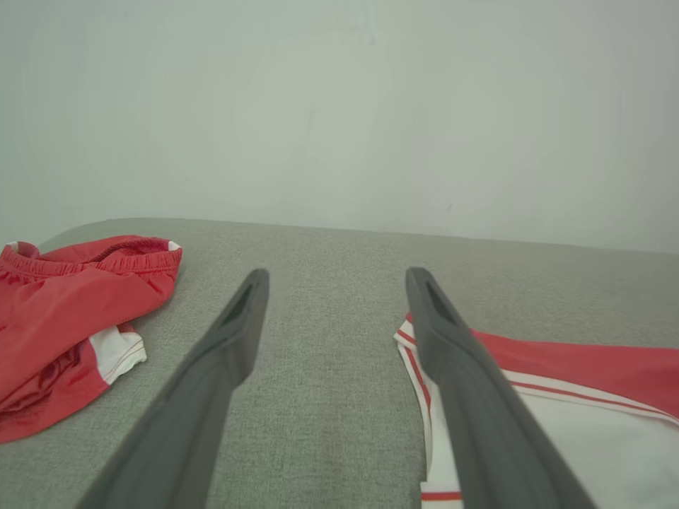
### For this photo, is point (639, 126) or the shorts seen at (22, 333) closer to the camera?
shorts seen at (22, 333)

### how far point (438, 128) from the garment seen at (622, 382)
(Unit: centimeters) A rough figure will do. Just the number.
47

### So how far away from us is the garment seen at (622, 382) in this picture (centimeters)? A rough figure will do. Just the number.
23

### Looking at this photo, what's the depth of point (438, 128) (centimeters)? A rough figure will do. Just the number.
59

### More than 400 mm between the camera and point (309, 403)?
No.

